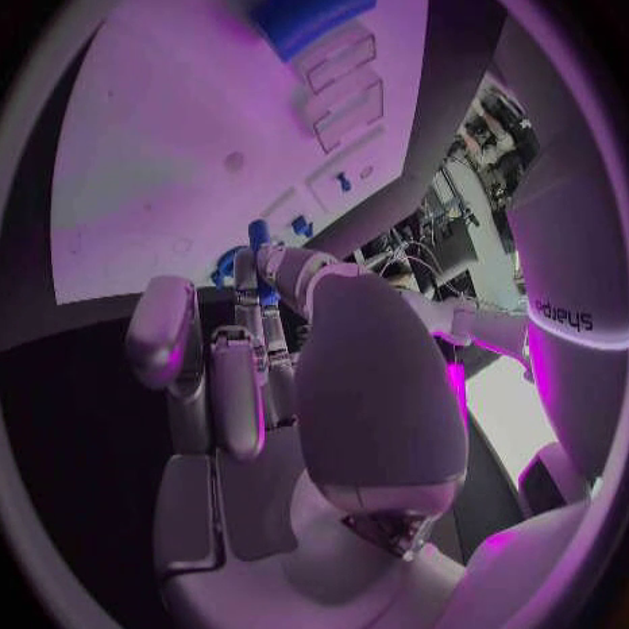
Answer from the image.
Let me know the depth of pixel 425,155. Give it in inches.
10.5 in, roughly.

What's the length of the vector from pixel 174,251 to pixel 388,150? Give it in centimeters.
Best guess: 29.6 cm.

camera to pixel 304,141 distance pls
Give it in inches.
It's roughly 5.6 in from the lens.

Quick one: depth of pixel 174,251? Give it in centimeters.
That's 16.3 cm.

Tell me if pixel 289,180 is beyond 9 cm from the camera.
yes

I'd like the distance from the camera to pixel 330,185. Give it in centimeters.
22.5 cm, roughly.

